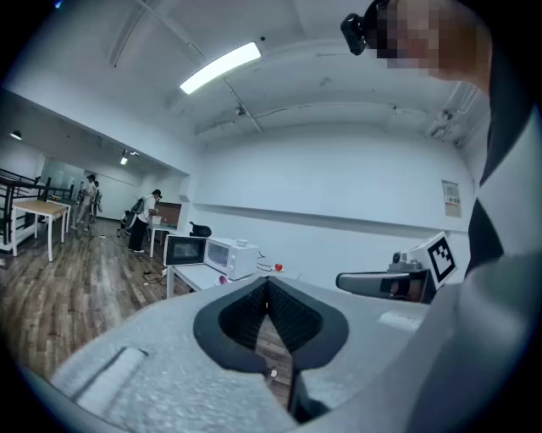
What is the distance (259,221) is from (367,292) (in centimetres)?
207.5

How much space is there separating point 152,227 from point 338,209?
3.877 meters

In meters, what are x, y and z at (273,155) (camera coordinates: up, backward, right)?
(1.052, -2.138, 0.102)

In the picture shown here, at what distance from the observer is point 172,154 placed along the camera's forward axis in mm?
2303

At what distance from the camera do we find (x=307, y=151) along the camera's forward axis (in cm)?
189.0

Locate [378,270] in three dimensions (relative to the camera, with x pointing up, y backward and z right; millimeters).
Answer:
(-751, -1331, 1493)

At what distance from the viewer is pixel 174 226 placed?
314.0 centimetres

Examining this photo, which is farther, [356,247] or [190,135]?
[190,135]

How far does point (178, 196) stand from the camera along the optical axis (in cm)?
318.2

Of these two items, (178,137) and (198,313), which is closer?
(198,313)

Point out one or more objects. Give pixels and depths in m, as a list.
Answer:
- microwave (234, 254): 0.904 m

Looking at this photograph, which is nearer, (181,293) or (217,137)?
(181,293)

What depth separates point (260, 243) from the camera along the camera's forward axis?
2.109m

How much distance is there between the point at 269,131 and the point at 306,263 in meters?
2.479

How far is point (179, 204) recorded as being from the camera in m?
3.159

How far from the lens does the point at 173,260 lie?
2.794 feet

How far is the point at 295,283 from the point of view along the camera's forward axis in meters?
0.094

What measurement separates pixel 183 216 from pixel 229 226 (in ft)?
4.780
